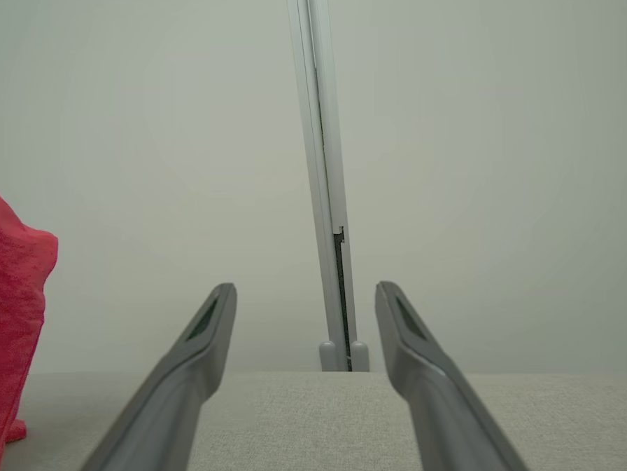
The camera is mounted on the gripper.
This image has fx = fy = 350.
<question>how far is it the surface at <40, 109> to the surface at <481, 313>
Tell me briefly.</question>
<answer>It comes to 1.067 m.</answer>
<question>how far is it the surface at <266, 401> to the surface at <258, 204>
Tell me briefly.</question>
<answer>It comes to 0.439 m.</answer>
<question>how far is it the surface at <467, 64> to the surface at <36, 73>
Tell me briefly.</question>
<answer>It comes to 0.899 m.</answer>
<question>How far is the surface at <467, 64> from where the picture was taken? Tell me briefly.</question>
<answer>Estimated at 0.617 m.</answer>
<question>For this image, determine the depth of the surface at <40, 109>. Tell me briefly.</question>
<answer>Around 0.776 m.</answer>
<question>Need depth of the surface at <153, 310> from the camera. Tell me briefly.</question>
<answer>It's roughly 0.844 m from the lens.</answer>
